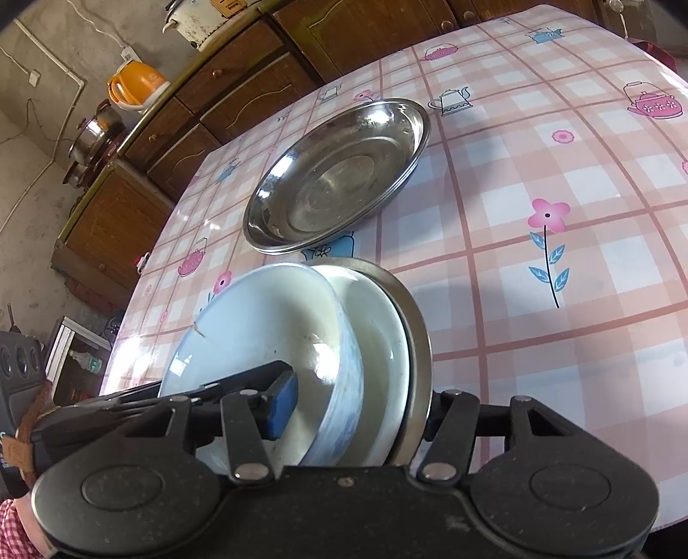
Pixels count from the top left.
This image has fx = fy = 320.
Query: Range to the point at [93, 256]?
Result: Roughly 101.0 cm from the viewpoint.
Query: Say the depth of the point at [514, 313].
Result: Maybe 15.7 cm.
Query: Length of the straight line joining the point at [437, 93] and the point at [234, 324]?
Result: I get 34.3 cm.
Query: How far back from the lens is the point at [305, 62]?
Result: I'd estimate 63.2 cm.
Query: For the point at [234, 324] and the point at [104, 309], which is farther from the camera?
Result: Probably the point at [104, 309].
